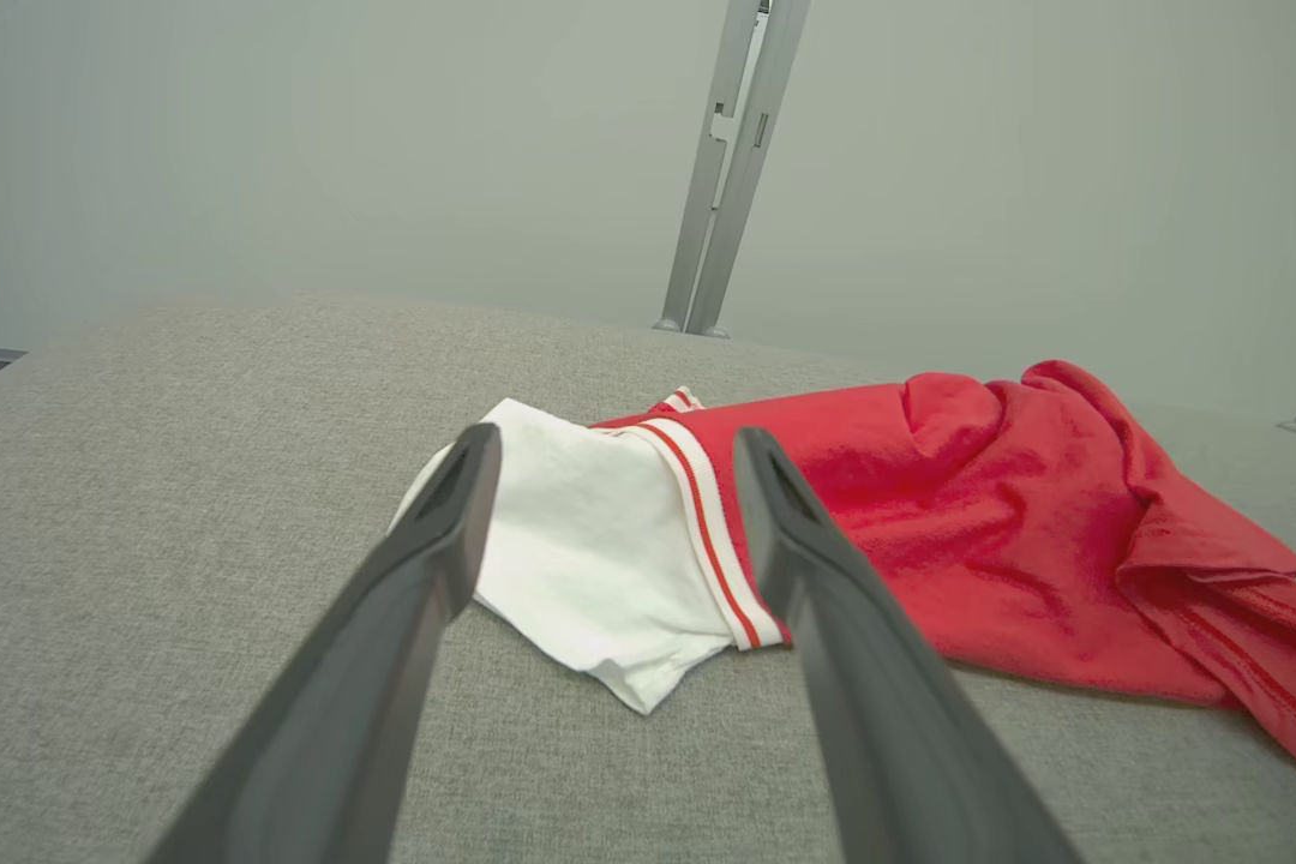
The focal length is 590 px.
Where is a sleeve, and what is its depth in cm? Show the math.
Position in the image: (588, 551)
Edges: (543, 411), (663, 698)
Apparent size = sqrt((663 - 543)^2 + (698 - 411)^2) = 311 px
True size: about 11.5 cm
Depth = focal length * true size / apparent size = 590 * 11.5 / 311 = 21.8 cm
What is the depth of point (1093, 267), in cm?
73.8
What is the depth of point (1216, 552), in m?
0.217
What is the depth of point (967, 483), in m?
0.269
